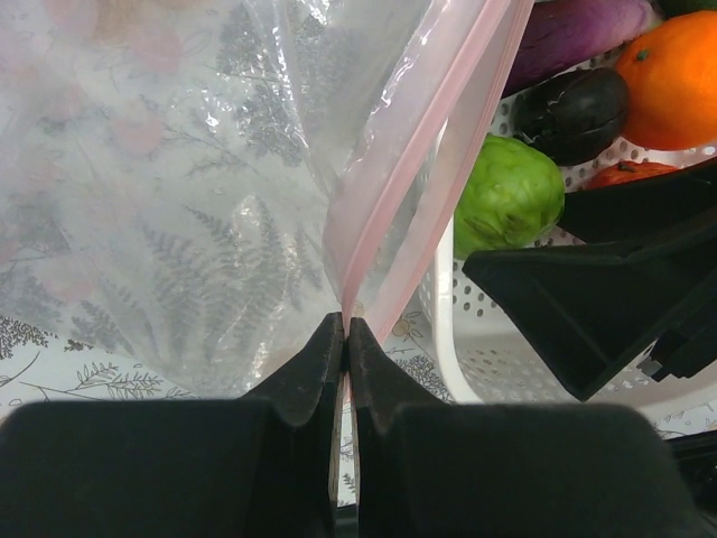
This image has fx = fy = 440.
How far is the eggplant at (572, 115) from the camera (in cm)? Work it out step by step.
Actual span ~ 5.2 cm
Opposite edges: (555, 77), (592, 158)
Span in pixels = sqrt((592 - 555)**2 + (158 - 77)**2) = 89 px
Distance from the camera = focal length * actual span / span in pixels = 440 * 5.2 / 89 = 25.7 cm
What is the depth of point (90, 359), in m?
0.26
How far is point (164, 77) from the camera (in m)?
0.24
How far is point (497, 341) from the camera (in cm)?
31.5
